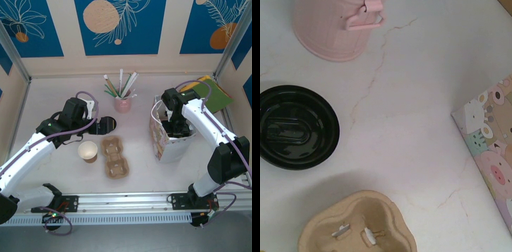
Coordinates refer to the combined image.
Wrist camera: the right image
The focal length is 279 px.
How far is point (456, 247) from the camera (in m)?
0.350
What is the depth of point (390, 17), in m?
0.392
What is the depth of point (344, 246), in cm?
29.4
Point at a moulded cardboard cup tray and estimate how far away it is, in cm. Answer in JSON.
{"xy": [370, 239], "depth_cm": 30.4}
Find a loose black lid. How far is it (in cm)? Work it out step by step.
Pixel: (292, 126)
Edges: (292, 85), (292, 169)
Apparent size = 169 - 85 = 84 px
True size ≈ 8.9 cm
Depth = focal length × true size / apparent size = 279 × 8.9 / 84 = 29.6 cm
